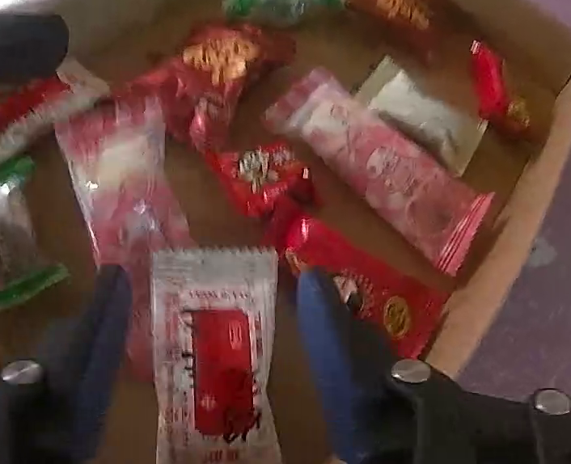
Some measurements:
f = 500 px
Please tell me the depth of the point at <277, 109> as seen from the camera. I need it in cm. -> Around 19.9cm.
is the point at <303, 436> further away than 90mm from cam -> Yes.
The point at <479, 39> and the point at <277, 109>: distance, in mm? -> Around 150mm.
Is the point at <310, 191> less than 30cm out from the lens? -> Yes.
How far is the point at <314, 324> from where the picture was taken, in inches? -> Around 4.3in.
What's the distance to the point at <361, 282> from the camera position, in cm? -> Around 16.2cm.
